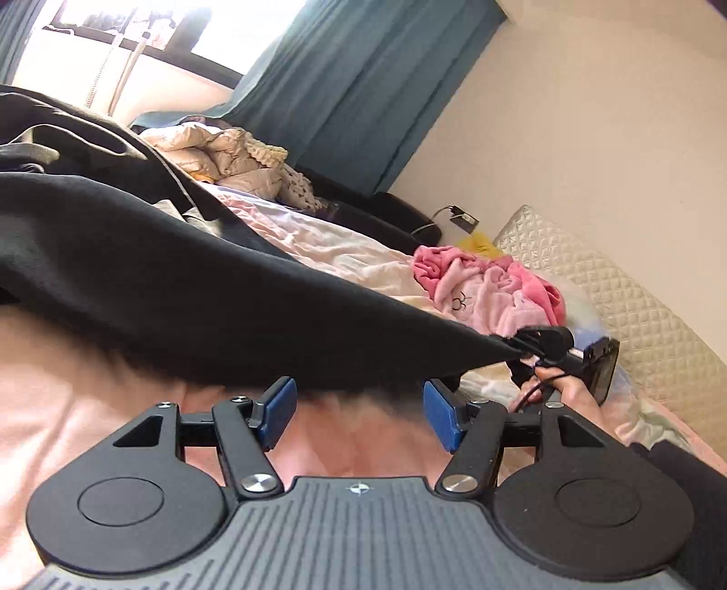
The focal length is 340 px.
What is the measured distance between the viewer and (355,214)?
1.339 meters

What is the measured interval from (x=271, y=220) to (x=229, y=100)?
3.813 feet

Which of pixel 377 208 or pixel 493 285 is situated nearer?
pixel 493 285

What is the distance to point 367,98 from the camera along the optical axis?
171.8 cm

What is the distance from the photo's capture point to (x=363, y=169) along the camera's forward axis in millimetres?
2029

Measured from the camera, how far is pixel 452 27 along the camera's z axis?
1582mm

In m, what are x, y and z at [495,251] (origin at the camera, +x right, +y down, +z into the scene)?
(0.563, -0.214, 1.314)

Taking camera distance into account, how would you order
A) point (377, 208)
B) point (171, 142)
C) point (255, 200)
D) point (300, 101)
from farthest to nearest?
point (377, 208), point (300, 101), point (171, 142), point (255, 200)

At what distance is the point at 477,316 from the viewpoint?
2.722 ft

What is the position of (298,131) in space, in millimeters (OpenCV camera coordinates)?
(-323, -921, 1637)

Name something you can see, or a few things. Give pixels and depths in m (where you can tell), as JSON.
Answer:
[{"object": "quilted headboard", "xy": [591, 282], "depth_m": 1.106}, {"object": "bed sheet", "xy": [91, 408]}, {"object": "black garment", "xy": [181, 282]}, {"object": "beige puffy jacket", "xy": [214, 154], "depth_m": 1.129}, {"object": "pink fleece garment", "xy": [491, 290], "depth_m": 0.836}, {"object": "teal curtain", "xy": [363, 90], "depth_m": 1.670}]

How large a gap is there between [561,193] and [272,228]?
1.366 metres

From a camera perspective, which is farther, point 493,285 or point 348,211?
point 348,211

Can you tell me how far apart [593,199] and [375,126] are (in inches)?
51.56

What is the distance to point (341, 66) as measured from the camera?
1506 mm

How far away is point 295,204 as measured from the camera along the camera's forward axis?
143.0 centimetres

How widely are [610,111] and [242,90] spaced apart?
1807 millimetres

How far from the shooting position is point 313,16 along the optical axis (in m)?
1.240
